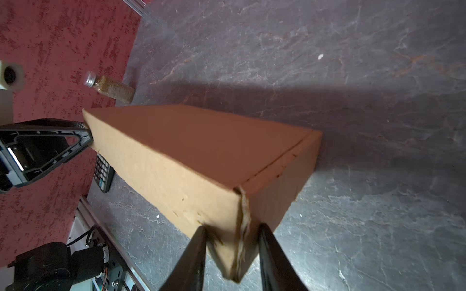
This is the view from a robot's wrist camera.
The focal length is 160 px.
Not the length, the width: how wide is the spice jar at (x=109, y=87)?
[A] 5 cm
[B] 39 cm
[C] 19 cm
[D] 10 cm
A
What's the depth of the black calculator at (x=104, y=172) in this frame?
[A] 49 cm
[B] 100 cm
A
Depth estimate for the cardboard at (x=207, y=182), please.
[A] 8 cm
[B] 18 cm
A
